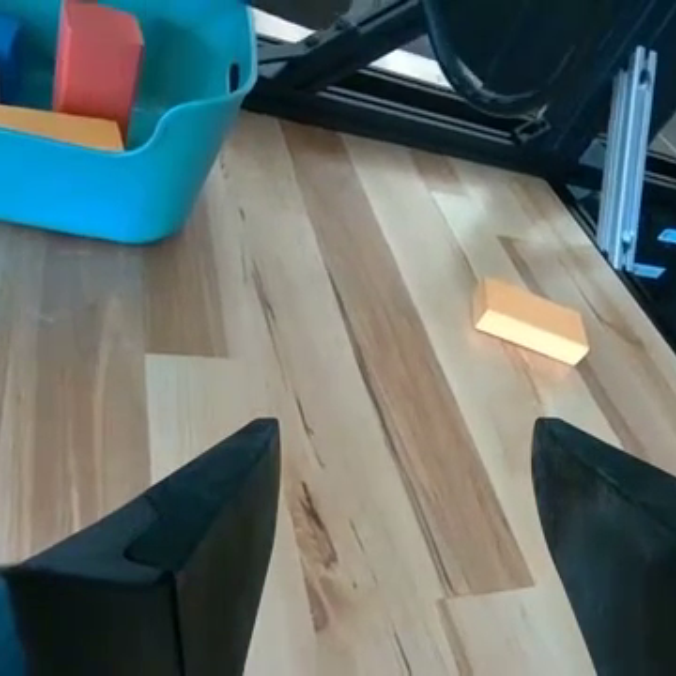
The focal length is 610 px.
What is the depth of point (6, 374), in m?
0.20
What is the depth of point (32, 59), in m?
0.30
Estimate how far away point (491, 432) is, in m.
0.27
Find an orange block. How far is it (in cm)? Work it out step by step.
Location: (522, 318)
Edges: (475, 300), (586, 342)
Size in pixels = sqrt((586 - 475)^2 + (342 - 300)^2) = 119 px
True size: about 6.2 cm
Depth = focal length * true size / size in pixels = 610 * 6.2 / 119 = 31.8 cm
